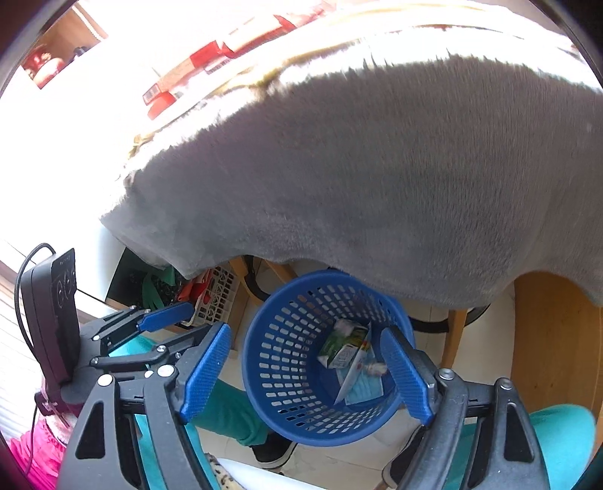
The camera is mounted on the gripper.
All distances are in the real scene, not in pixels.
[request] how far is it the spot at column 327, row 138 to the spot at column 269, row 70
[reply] approx 4.6 cm
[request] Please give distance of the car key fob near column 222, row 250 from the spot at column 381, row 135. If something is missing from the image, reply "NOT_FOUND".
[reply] NOT_FOUND
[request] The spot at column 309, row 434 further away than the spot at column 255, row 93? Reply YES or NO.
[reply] YES.
